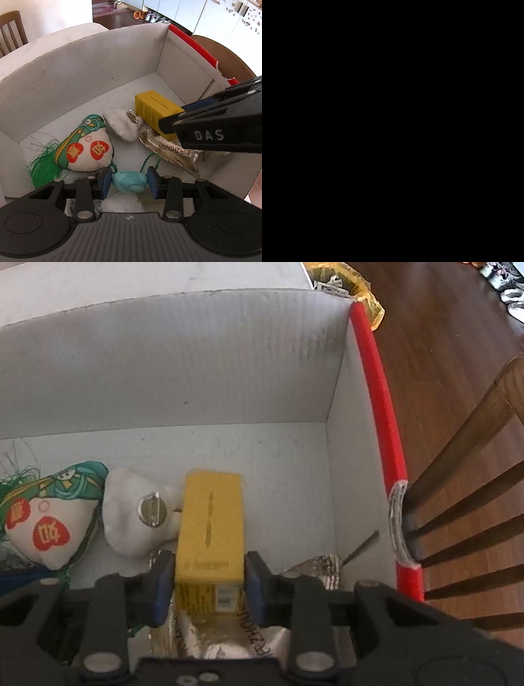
distant one of the white table seen at x=120, y=272, the yellow carton seen at x=212, y=517:
the white table
the yellow bag seen at x=342, y=277 z-depth:
41.3 inches
point x=61, y=495 depth value:
7.2 inches
nearer the camera, the box seen at x=146, y=364 or point x=496, y=340:
the box seen at x=146, y=364
distance from camera to point x=276, y=312:
6.3 inches
which farther point x=379, y=614 vs point x=385, y=539:
point x=385, y=539
estimated depth of point x=385, y=562:
4.8 inches
